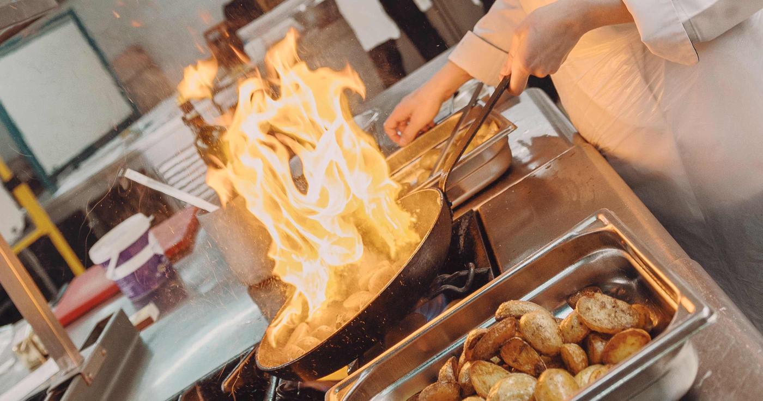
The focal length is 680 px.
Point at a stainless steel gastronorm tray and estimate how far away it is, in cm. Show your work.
Position in the image: (467, 164)
Opposite edges: (390, 167), (510, 150)
Apparent size = √((510 − 390)² + (167 − 150)²) = 121 px
Actual size ≈ 21.1 cm
Distance from the camera = focal length × actual size ÷ apparent size = 680 × 21.1 ÷ 121 = 118.6 cm
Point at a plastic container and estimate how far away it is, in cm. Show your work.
Position in the image: (133, 257)
Opposite edges: (114, 227), (153, 289)
Apparent size = √((153 − 114)² + (289 − 227)²) = 73 px
Actual size ≈ 14.5 cm
Distance from the camera = focal length × actual size ÷ apparent size = 680 × 14.5 ÷ 73 = 135.1 cm
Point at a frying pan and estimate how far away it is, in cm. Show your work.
Position in the image: (398, 287)
Opposite edges: (311, 379), (508, 81)
Apparent size = √((508 − 311)² + (379 − 81)²) = 357 px
Actual size ≈ 48.0 cm
Distance from the camera = focal length × actual size ÷ apparent size = 680 × 48.0 ÷ 357 = 91.4 cm
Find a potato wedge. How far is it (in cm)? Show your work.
Position in the image: (606, 313)
Opposite edges: (576, 306), (638, 322)
Apparent size = √((638 − 576)² + (322 − 306)²) = 64 px
Actual size ≈ 6.7 cm
Distance from the camera = focal length × actual size ÷ apparent size = 680 × 6.7 ÷ 64 = 71.2 cm
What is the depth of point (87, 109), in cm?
145.8
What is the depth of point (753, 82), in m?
0.936
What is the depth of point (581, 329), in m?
0.738
